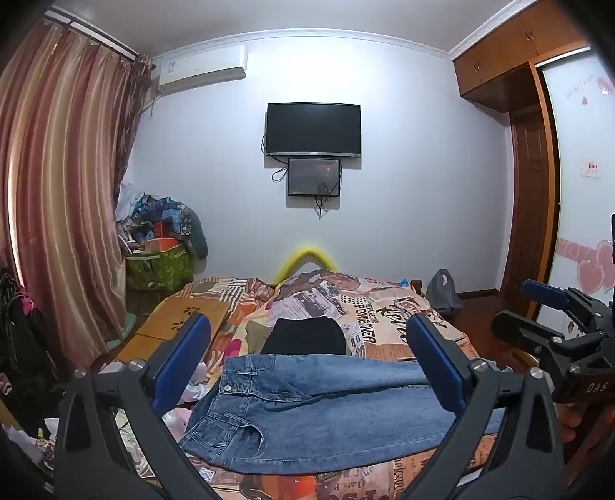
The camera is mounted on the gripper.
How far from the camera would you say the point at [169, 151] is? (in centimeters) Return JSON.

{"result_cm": 170}

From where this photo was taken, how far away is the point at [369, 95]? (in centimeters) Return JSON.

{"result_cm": 162}

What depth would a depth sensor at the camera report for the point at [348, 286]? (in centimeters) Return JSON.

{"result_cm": 109}

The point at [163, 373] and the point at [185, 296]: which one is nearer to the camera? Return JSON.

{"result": "point at [163, 373]"}

